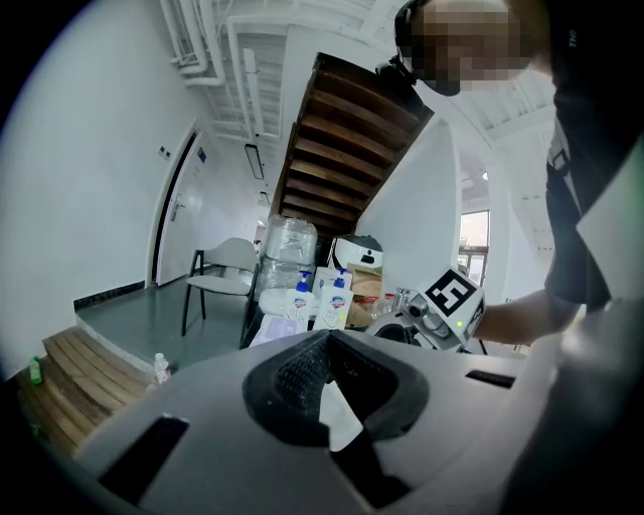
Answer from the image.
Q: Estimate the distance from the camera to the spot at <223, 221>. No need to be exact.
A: 2.9 m.
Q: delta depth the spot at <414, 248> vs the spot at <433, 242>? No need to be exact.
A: 0.2 m.
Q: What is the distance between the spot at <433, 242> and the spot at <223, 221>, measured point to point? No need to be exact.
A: 3.7 m.
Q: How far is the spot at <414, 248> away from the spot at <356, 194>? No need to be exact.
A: 1.2 m.
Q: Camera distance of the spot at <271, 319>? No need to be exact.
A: 0.3 m.
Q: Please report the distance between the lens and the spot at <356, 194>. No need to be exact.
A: 2.2 m.
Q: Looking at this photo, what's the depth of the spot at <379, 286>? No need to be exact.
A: 1.3 m.
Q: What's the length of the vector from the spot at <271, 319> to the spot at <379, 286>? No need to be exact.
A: 1.2 m.
